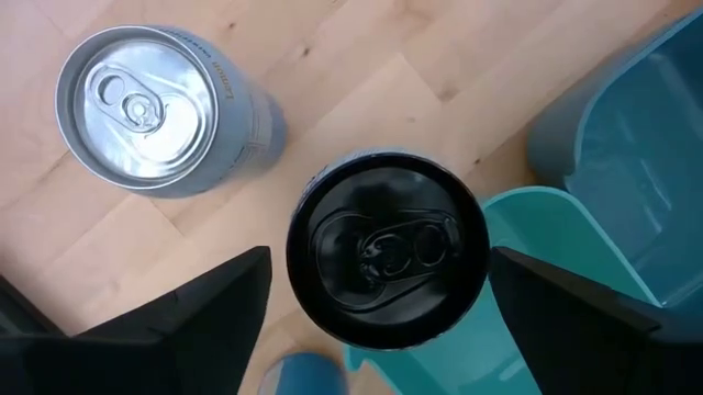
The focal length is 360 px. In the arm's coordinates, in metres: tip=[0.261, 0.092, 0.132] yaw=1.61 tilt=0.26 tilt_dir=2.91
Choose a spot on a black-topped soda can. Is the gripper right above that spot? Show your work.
Black-topped soda can: at (387, 251)
Going straight down, the gripper lands at: (387, 263)
Offset right in the picture: about -0.002 m
Offset up in the picture: about 0.006 m
Picture right, in the arm's axes = (cos(yaw), sin(yaw)) = (cos(1.61), sin(1.61)) = (-0.039, 0.999)
Picture up, in the arm's axes = (-sin(yaw), cos(yaw)) = (-0.999, -0.039)
Move = offset right * picture right + offset up * picture up = -0.002 * (-0.039, 0.999) + 0.006 * (-0.999, -0.039) = (-0.006, -0.002) m
New position = tip + move = (0.261, 0.092) + (-0.006, -0.002) = (0.255, 0.090) m
Distance to move = sqrt((-0.006)^2 + (-0.002)^2) = 0.006 m
Lined up (within 0.02 m)? 0.006 < 0.02, so yes
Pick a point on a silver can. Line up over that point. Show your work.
Silver can: at (144, 104)
Going straight down, the gripper lands at: (387, 263)
Offset right in the picture: about -0.080 m
Offset up in the picture: about 0.051 m
Picture right, in the arm's axes = (cos(yaw), sin(yaw)) = (cos(1.61), sin(1.61)) = (-0.039, 0.999)
Picture up, in the arm's axes = (-sin(yaw), cos(yaw)) = (-0.999, -0.039)
Move = offset right * picture right + offset up * picture up = -0.080 * (-0.039, 0.999) + 0.051 * (-0.999, -0.039) = (-0.048, -0.082) m
New position = tip + move = (0.261, 0.092) + (-0.048, -0.082) = (0.213, 0.010) m
Distance to move = sqrt((-0.048)^2 + (-0.082)^2) = 0.095 m
Lined up already (within 0.02 m)? 0.095 >= 0.02, so no
